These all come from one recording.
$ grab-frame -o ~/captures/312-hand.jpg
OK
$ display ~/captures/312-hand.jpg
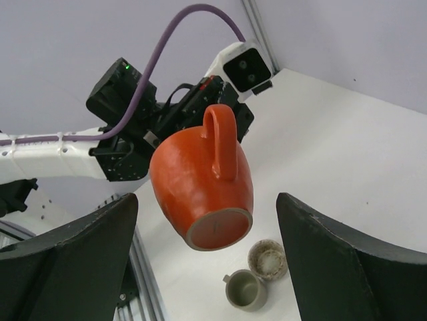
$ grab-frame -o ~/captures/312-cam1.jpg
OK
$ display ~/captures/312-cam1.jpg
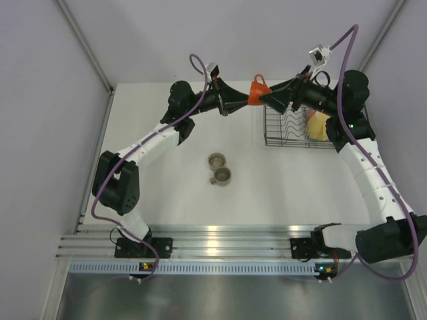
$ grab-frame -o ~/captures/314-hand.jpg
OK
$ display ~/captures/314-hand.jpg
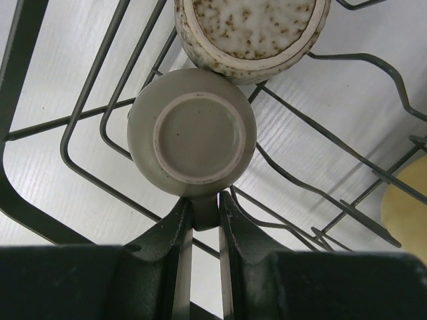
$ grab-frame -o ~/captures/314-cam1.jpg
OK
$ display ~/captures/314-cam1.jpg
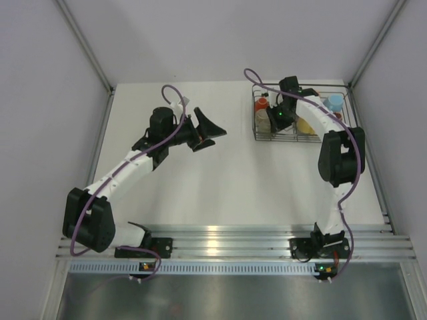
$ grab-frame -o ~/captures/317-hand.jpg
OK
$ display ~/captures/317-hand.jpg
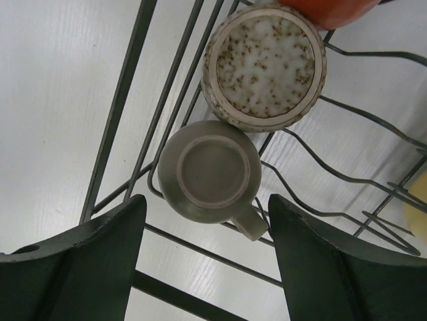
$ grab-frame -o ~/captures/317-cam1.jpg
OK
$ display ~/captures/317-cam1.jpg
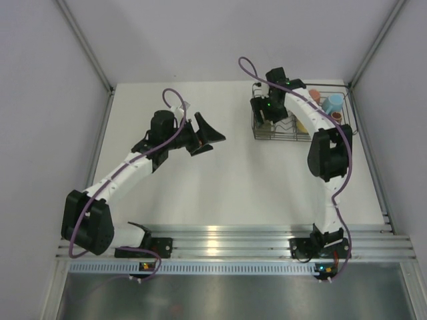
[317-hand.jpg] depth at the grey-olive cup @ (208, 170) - 148 millimetres
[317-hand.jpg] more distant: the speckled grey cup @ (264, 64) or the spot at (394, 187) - the spot at (394, 187)
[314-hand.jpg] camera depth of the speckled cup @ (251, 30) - 114 millimetres
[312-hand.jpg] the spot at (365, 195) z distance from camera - 509 millimetres
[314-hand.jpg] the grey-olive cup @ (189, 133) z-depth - 118 millimetres
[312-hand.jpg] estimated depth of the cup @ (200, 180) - 134 millimetres
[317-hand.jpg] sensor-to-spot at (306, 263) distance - 91 millimetres
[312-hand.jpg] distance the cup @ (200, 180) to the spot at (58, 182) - 853 millimetres
